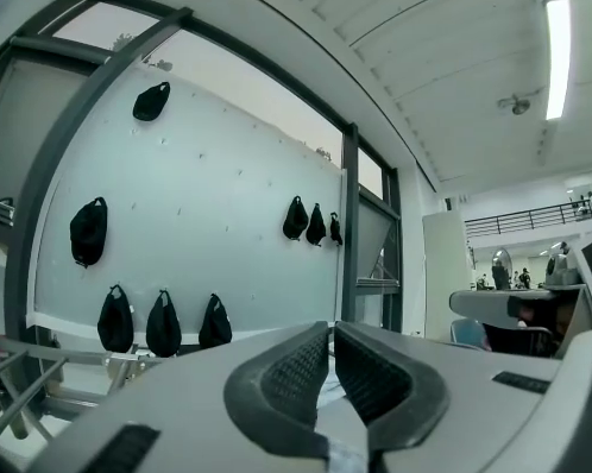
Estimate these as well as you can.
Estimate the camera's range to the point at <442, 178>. 2.321 m
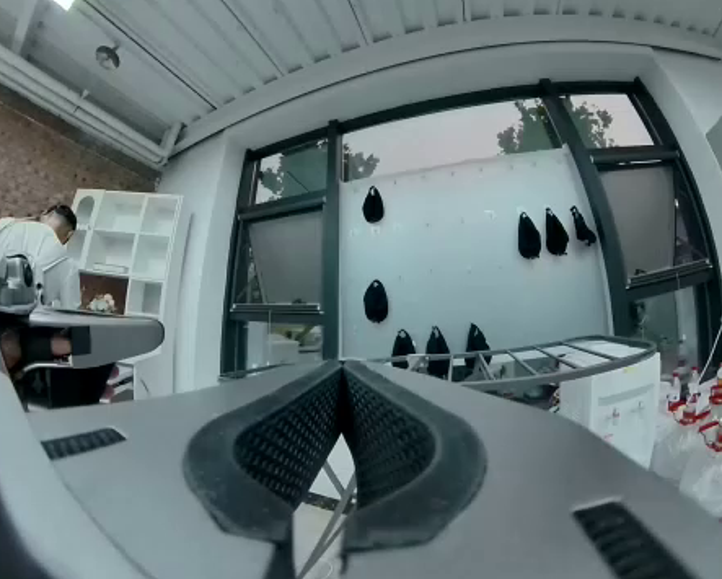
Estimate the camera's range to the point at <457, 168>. 1.421 m
